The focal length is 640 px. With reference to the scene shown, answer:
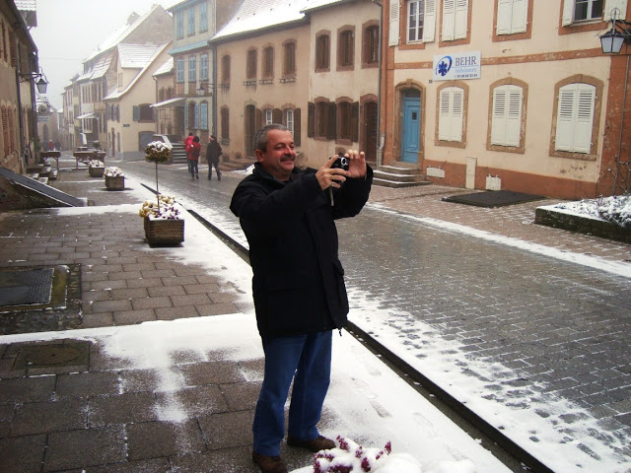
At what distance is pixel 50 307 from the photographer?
671 cm

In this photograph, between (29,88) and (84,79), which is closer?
(29,88)

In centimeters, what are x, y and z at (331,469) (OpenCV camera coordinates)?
(7, 98, 269)

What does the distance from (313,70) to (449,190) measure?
10482mm

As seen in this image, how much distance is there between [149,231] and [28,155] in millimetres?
18693

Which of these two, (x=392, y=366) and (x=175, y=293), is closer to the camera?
(x=392, y=366)

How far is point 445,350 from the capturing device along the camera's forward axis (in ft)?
18.7

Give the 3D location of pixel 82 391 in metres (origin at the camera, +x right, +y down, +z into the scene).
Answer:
(-1.68, 1.12, 4.63)

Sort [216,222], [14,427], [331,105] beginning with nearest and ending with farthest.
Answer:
[14,427] → [216,222] → [331,105]

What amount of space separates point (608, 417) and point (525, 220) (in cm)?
957

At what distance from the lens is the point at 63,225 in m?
12.1

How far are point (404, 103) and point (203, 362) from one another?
57.7 feet

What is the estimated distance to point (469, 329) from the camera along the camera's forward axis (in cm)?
632

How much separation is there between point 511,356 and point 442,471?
3277 mm

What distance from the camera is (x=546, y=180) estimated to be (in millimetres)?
16125

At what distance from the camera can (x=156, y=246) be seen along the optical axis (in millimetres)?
10070

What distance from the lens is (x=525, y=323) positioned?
6.49 metres

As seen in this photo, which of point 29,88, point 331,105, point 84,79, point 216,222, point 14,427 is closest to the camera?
point 14,427

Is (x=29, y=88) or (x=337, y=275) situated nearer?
(x=337, y=275)

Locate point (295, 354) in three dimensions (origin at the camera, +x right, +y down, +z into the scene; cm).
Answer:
(-11, 64, 348)

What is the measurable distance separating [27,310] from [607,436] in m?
5.46

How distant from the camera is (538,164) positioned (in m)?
16.3

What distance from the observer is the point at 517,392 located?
480 cm
